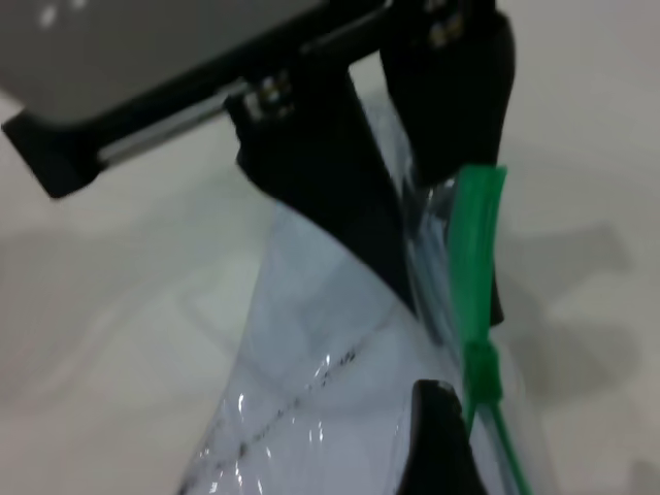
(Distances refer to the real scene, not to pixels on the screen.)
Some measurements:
[request] Distance from the point at (81, 269) to the point at (530, 146)?
[reply] I get 29 centimeters.
[request] How far does the point at (163, 340) lie from the point of view of this shot?
[reply] About 37 centimeters from the camera.
[request] Along the viewing direction, how far away is the point at (573, 322)?
[reply] It's about 30 centimeters away.
[request] what depth is the point at (278, 458) at
[reply] It's about 32 centimeters away.
[request] depth of the point at (530, 146)
[reply] Its depth is about 35 centimeters.
[request] Am I right that the point at (652, 347) is closer to the camera than the point at (81, 269), or not? Write 1 for yes and 0 for no.
[reply] 1
